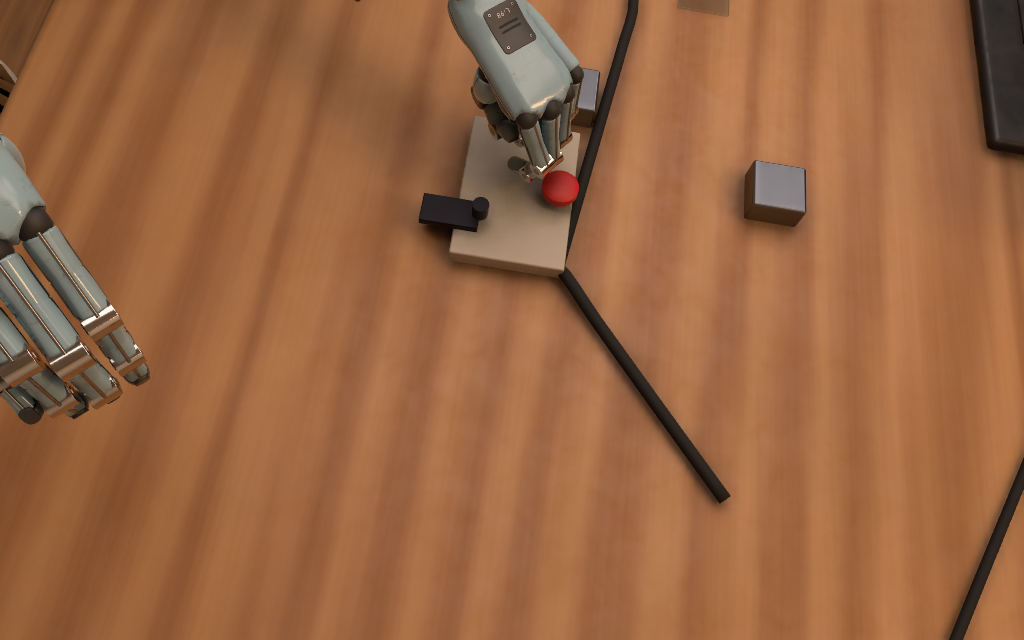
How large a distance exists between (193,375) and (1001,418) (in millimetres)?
748

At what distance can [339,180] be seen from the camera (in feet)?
2.765

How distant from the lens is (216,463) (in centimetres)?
72.1

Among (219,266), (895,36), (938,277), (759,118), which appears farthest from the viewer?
(895,36)

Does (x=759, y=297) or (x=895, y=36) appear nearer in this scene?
(x=759, y=297)

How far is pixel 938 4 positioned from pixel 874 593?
70.5 centimetres

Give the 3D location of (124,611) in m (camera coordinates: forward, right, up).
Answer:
(0.668, -0.304, -0.229)

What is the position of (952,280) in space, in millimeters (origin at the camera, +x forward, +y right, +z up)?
(864, 447, 40)

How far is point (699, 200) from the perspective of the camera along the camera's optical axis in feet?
2.866

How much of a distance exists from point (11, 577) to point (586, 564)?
0.459 m

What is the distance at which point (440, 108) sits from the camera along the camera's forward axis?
2.916 ft

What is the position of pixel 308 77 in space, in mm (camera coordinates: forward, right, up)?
(889, -212, 253)

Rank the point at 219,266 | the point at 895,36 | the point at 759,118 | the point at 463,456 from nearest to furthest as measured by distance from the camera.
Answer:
the point at 463,456 < the point at 219,266 < the point at 759,118 < the point at 895,36

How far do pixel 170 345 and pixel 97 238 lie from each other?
5.23 inches

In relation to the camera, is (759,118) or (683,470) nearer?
(683,470)

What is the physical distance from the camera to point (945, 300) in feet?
2.800

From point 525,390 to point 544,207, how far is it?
182mm

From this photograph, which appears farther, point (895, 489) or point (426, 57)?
point (426, 57)

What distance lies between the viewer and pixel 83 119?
84.3 centimetres

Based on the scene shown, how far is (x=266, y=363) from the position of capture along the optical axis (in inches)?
29.93

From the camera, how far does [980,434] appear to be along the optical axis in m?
0.798

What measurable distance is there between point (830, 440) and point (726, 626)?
0.198 m

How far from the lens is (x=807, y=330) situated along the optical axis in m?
0.825
